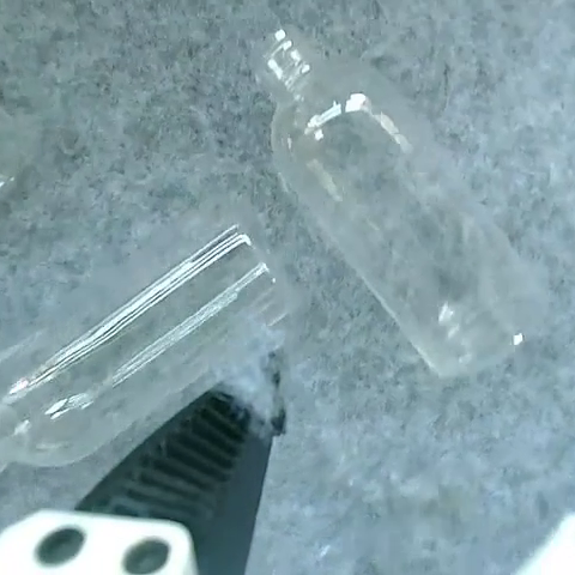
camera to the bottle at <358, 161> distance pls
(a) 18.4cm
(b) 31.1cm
(a)
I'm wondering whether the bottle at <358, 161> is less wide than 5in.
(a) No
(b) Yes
(b)
